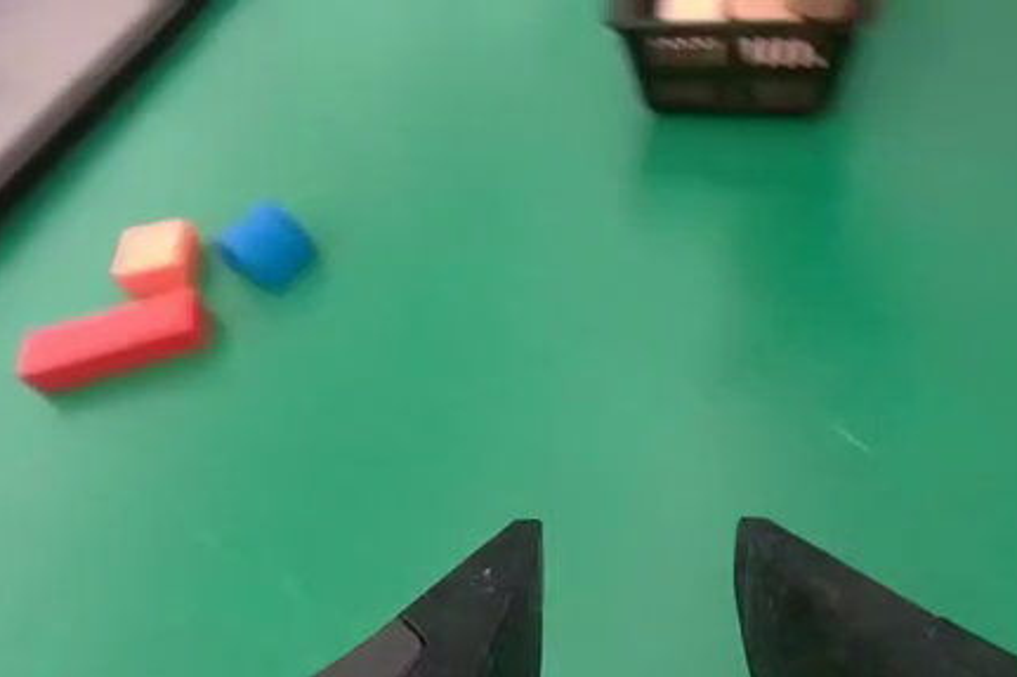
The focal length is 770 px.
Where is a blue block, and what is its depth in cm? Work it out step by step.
Pixel: (267, 244)
Edges: (240, 274), (297, 218)
Apparent size = √((297 - 240)² + (274 - 218)²) = 80 px
Physical size ≈ 3.5 cm
Distance = focal length × physical size / apparent size = 770 × 3.5 / 80 = 33.7 cm
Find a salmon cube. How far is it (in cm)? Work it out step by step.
Pixel: (156, 253)
Edges: (112, 266), (198, 249)
Apparent size = √((198 - 112)² + (266 - 249)²) = 88 px
Physical size ≈ 3.7 cm
Distance = focal length × physical size / apparent size = 770 × 3.7 / 88 = 32.4 cm
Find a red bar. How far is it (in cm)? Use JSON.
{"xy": [116, 345], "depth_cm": 31.5}
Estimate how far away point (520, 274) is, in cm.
32.2
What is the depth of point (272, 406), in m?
0.304
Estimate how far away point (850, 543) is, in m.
0.235
